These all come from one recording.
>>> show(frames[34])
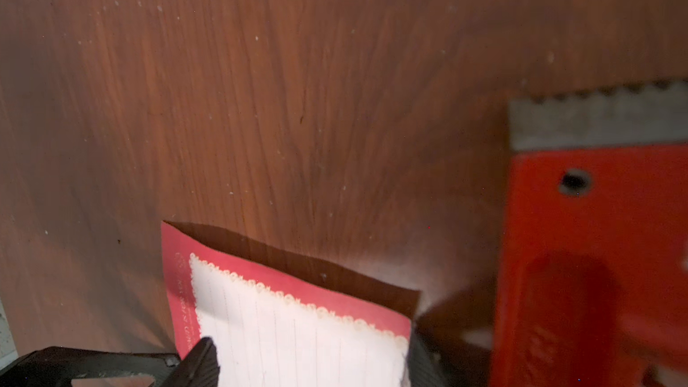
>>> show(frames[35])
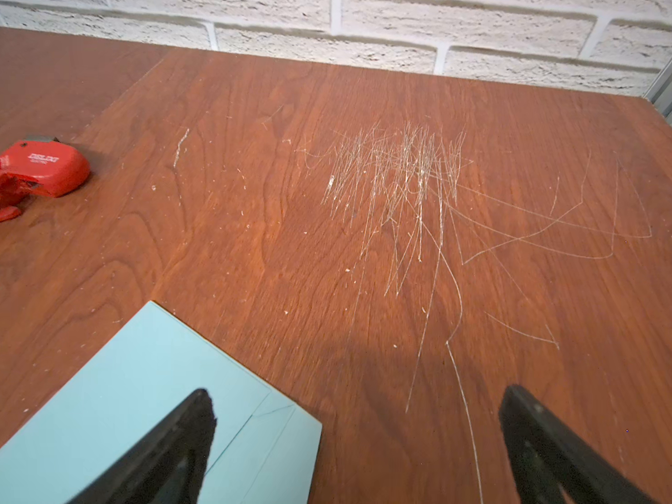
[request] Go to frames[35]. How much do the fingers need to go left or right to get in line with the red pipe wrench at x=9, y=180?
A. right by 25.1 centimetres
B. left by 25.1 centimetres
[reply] B
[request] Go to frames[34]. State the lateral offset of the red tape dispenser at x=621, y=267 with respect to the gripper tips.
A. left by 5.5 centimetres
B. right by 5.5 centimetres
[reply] B
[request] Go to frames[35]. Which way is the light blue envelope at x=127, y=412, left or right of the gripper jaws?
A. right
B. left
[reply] B
